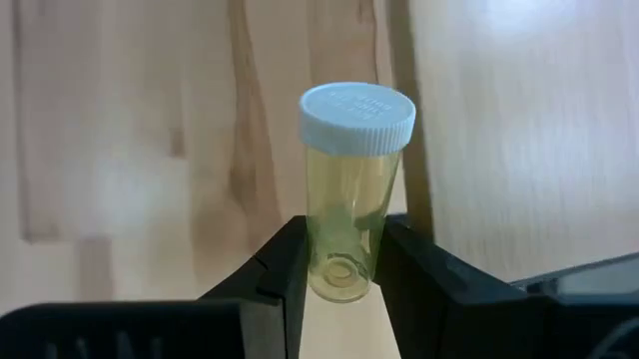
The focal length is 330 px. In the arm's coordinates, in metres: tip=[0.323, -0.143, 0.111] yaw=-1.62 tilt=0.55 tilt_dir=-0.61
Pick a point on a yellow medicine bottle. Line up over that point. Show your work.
Yellow medicine bottle: at (351, 194)
Spot straight below the gripper: (279, 219)
Offset right in the image: about -0.013 m (measured parallel to the ground, though from here the point appears right of the landing spot)
Offset up in the image: about 0.011 m
Image right, in the arm's axes = (cos(yaw), sin(yaw)) = (cos(-1.62), sin(-1.62)) = (-0.049, -0.999)
Image up, in the arm's axes = (-sin(yaw), cos(yaw)) = (0.999, -0.049)
Move = offset right * image right + offset up * image up = -0.013 * (-0.049, -0.999) + 0.011 * (0.999, -0.049) = (0.012, 0.012) m
Goal = tip + move = (0.323, -0.143) + (0.012, 0.012) = (0.335, -0.131) m
Length of the move = sqrt(0.012^2 + 0.012^2) = 0.017 m
Lined up before moving (within 0.02 m)? 0.017 < 0.02, so yes
